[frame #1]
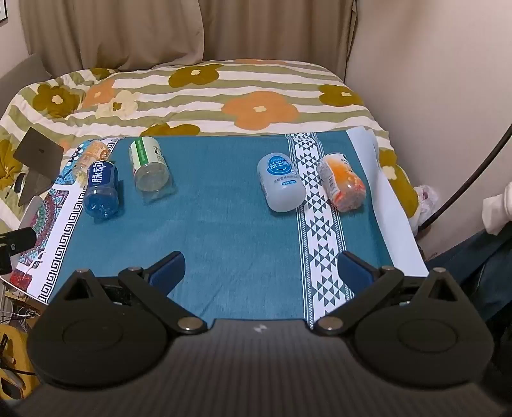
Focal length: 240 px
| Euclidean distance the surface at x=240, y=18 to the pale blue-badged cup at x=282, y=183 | 1.306 m |
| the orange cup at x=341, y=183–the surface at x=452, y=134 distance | 0.603 m |
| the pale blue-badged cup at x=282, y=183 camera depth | 0.332 m |
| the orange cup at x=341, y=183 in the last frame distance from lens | 0.344 m |
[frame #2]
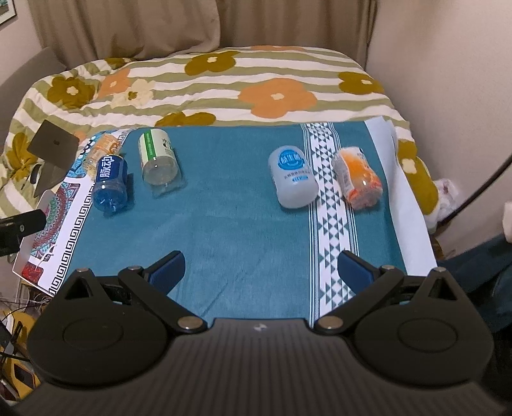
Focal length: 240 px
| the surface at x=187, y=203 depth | 0.367 m |
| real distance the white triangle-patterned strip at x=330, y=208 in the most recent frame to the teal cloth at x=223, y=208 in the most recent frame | 0.161 m |
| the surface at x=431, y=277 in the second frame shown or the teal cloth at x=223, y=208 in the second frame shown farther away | The teal cloth at x=223, y=208 in the second frame shown |
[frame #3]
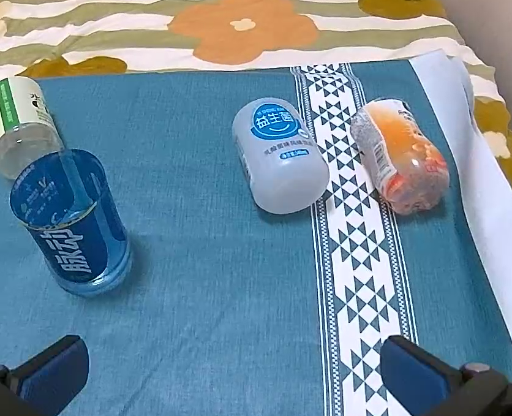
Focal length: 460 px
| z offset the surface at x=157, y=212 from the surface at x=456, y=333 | 0.060 m |
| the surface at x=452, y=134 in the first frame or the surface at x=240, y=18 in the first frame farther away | The surface at x=240, y=18 in the first frame |
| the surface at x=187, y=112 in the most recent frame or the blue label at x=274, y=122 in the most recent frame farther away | The surface at x=187, y=112 in the most recent frame |
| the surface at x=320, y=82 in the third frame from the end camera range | 1.067 m |
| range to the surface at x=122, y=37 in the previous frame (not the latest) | 1.122 m |
